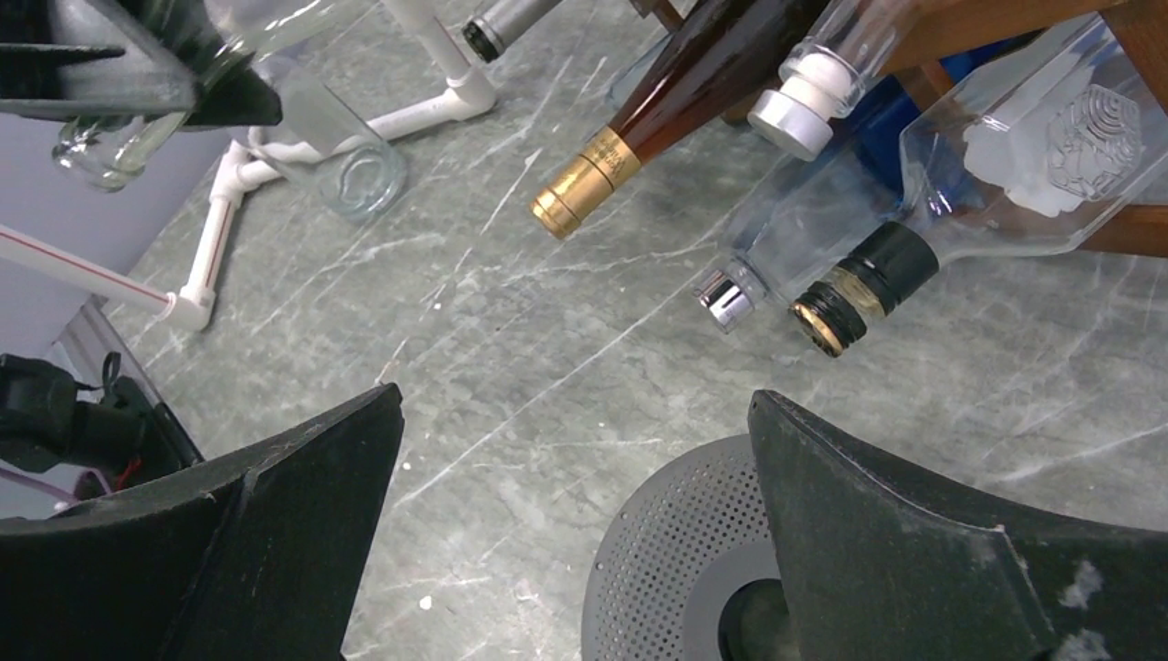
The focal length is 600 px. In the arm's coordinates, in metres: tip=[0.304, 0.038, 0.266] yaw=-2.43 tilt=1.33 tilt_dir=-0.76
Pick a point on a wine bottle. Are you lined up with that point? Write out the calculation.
Wine bottle: pixel (1036, 148)
Going straight down, the gripper lands at: (730, 510)
Gap right in the picture ~ 0.142 m
Gap up in the picture ~ 0.101 m
Picture right, in the arm's axes = (cos(yaw), sin(yaw)) = (cos(-2.43), sin(-2.43)) = (-0.757, -0.653)
Picture up, in the arm's axes = (-sin(yaw), cos(yaw)) = (0.653, -0.757)
Move = gap right * picture right + gap up * picture up = 0.142 * (-0.757, -0.653) + 0.101 * (0.653, -0.757) = (-0.042, -0.169) m
Goal = tip + move = (0.304, 0.038) + (-0.042, -0.169) = (0.262, -0.131) m
Distance to move = sqrt((-0.042)**2 + (-0.169)**2) = 0.174 m
Lined up (within 0.02 m)? 0.174 >= 0.02, so no
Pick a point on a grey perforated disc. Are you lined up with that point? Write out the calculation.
Grey perforated disc: pixel (683, 554)
Going straight down, the gripper lands at: (730, 510)
Gap right in the picture ~ -0.027 m
Gap up in the picture ~ -0.020 m
Picture right, in the arm's axes = (cos(yaw), sin(yaw)) = (cos(-2.43), sin(-2.43)) = (-0.757, -0.653)
Picture up, in the arm's axes = (-sin(yaw), cos(yaw)) = (0.653, -0.757)
Move = gap right * picture right + gap up * picture up = -0.027 * (-0.757, -0.653) + (-0.020) * (0.653, -0.757) = (0.007, 0.033) m
Goal = tip + move = (0.304, 0.038) + (0.007, 0.033) = (0.311, 0.071) m
Distance to move = sqrt(0.007**2 + 0.033**2) = 0.034 m
Lined up (within 0.02 m)? 0.034 >= 0.02, so no
